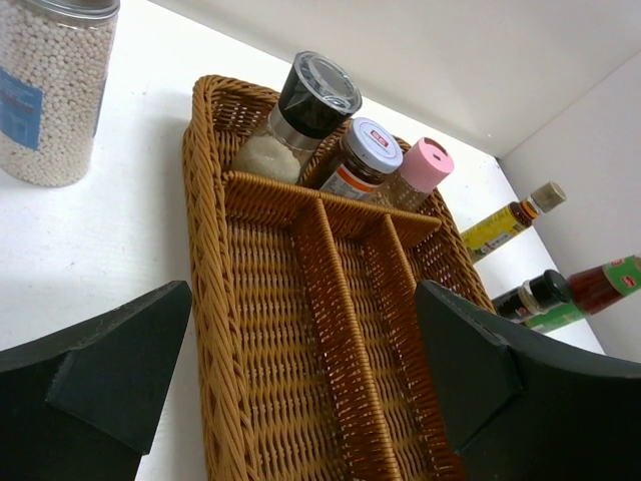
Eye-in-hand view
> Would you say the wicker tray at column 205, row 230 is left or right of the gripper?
left
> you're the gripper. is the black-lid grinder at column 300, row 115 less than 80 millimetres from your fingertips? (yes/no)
no
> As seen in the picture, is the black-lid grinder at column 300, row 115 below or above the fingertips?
In the picture, the black-lid grinder at column 300, row 115 is above the fingertips.
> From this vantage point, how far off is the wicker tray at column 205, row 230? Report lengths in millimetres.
263 millimetres, roughly.
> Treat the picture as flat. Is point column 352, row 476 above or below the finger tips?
In the picture, point column 352, row 476 is below the finger tips.
